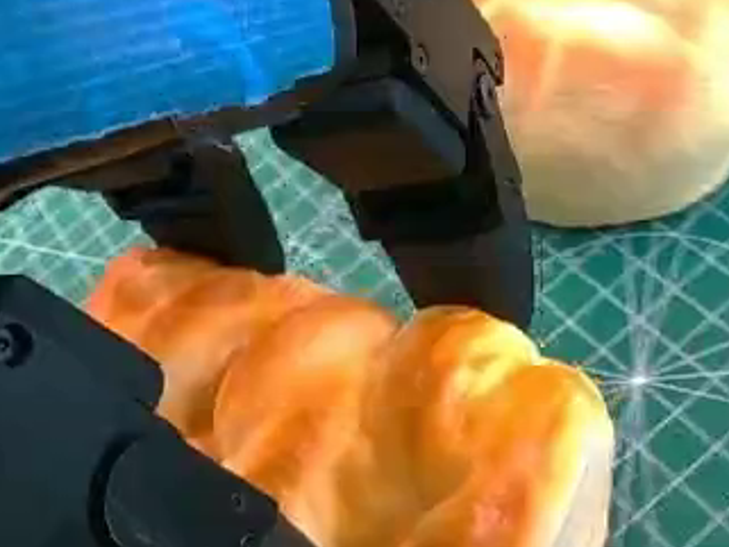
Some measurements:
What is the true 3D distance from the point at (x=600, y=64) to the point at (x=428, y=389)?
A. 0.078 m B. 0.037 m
A
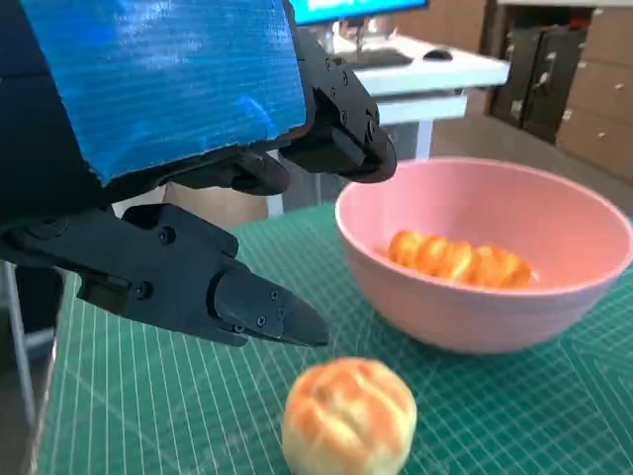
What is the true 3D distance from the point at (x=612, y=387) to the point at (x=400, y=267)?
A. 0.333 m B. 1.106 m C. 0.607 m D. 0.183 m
D
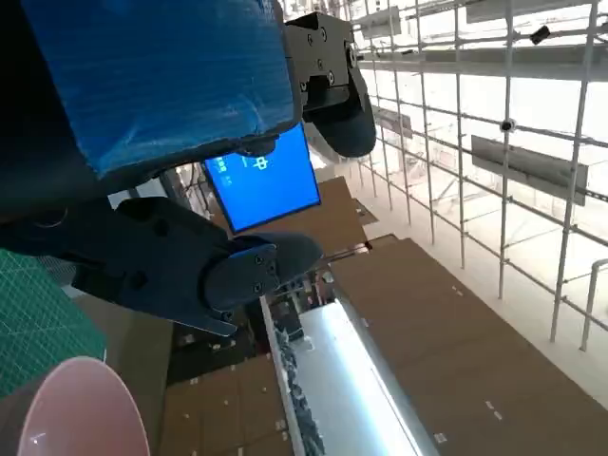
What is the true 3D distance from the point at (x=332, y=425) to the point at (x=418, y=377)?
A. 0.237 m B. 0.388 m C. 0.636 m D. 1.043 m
C
